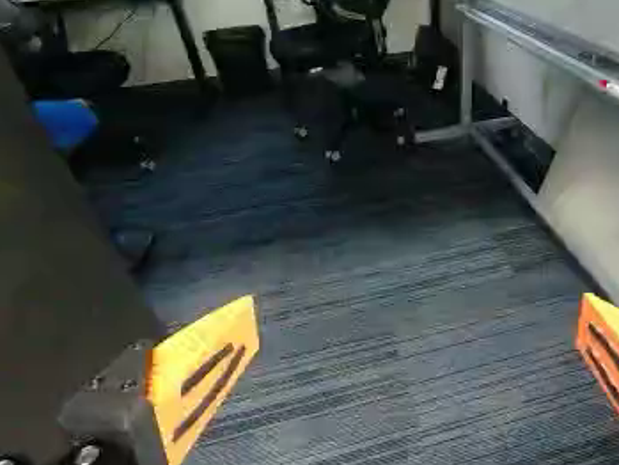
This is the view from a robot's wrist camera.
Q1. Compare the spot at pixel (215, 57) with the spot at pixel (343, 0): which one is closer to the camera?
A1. the spot at pixel (343, 0)

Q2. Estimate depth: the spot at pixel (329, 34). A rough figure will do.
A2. about 2.0 m

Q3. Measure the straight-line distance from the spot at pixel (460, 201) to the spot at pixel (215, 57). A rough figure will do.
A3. about 2.0 m

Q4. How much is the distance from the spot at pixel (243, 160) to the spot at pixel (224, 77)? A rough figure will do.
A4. about 1.0 m

